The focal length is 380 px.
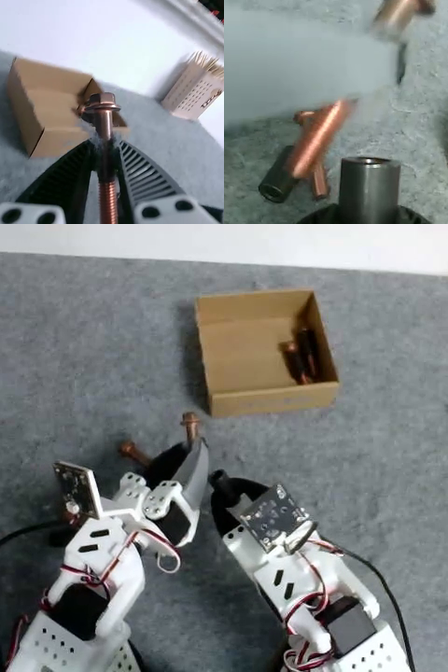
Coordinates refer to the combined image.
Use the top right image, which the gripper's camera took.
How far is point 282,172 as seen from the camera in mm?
235

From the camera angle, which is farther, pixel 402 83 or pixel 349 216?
pixel 402 83

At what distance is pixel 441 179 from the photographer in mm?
257

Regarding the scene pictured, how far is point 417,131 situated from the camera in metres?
0.288

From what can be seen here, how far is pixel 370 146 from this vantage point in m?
0.272

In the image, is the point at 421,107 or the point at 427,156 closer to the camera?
the point at 427,156

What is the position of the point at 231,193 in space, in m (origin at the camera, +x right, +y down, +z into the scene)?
(-0.062, 0.050, 0.235)

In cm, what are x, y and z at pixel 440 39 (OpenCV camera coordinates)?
(10.7, -7.5, 38.6)

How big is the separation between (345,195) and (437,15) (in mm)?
348

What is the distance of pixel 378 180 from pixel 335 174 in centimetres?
13.6

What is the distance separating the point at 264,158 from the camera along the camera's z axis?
0.256 metres

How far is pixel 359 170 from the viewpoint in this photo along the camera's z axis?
0.118 meters

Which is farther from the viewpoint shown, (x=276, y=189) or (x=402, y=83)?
(x=402, y=83)

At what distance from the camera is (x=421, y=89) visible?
0.326 meters

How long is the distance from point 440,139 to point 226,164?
0.155m

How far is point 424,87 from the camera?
328 millimetres
